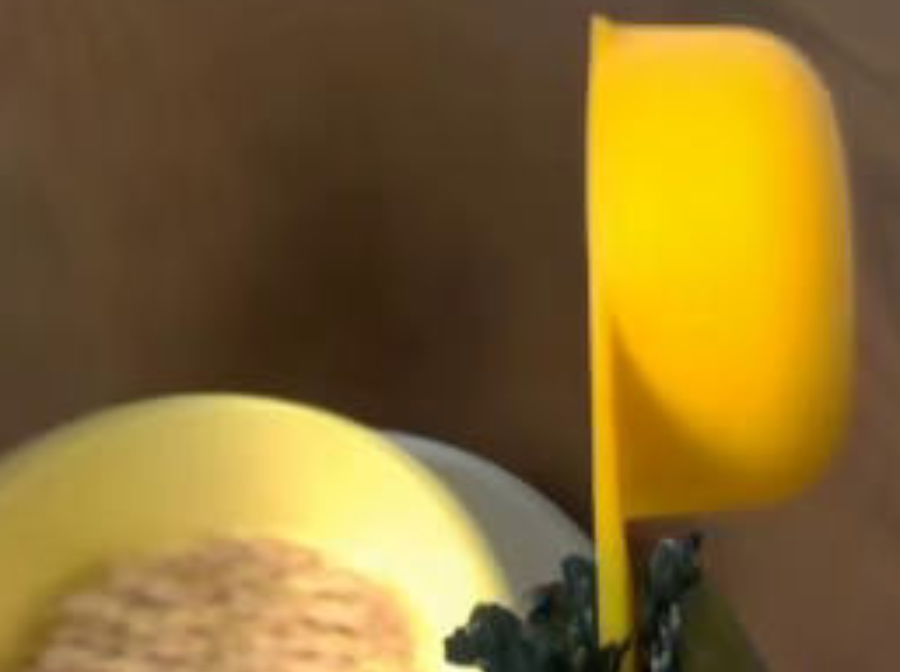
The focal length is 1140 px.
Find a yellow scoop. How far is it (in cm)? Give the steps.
Position in the image: (719, 173)
Endpoints: (593, 331), (848, 325)
Size in the image = √((848 - 593)² + (331 - 325)²) = 255 px
Actual size ≈ 2.8 cm
Depth = focal length · actual size / size in the image = 1140 · 2.8 / 255 = 12.5 cm
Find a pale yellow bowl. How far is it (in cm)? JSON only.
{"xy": [173, 470], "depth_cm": 24.3}
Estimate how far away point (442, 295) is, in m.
0.353
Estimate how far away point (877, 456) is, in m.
0.332
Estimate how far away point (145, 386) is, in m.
0.328
